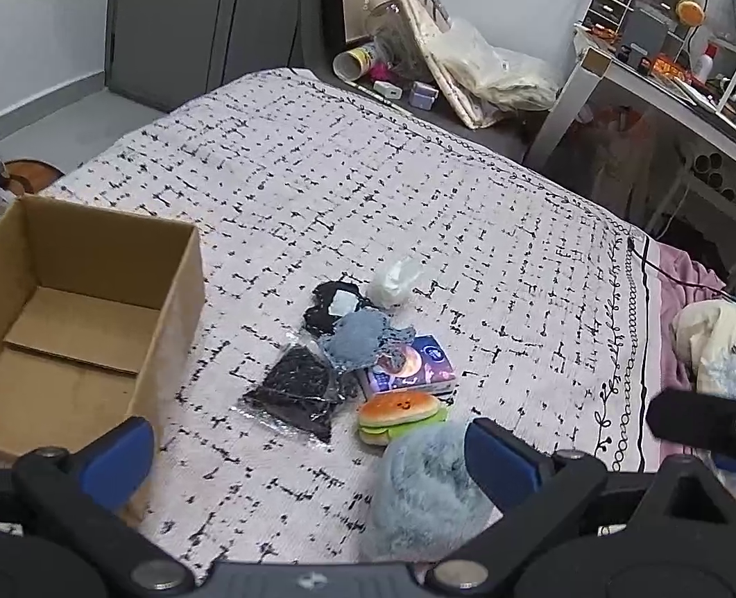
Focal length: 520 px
(1) Depth reading at the dark blue tissue packet seen at (413, 368)?
A: 186mm B: 788mm C: 382mm D: 90mm
Solution: C: 382mm
(2) how far apart the fluffy blue plush toy seen at (419, 497) and the dark blue tissue packet seen at (413, 368)
A: 199mm B: 126mm C: 80mm D: 314mm
Solution: B: 126mm
(3) Check whether the distance from the camera to the fluffy blue plush toy seen at (419, 497) exceeds 460mm.
A: Yes B: No
Solution: B: No
(4) Find the depth of the hamburger-shaped squishy seen at (403, 414).
A: 591mm B: 326mm
Solution: B: 326mm
(5) The hamburger-shaped squishy seen at (403, 414) to the open brown cardboard box seen at (53, 338), how far?
A: 533mm B: 1083mm C: 262mm D: 129mm
Solution: C: 262mm
(6) I want to know how far the point at (259, 356) is from the camera.
A: 616mm B: 391mm
Solution: B: 391mm
(7) What's the distance to the point at (664, 37) from the camera position?
A: 897mm B: 1894mm C: 617mm D: 1303mm
Solution: C: 617mm
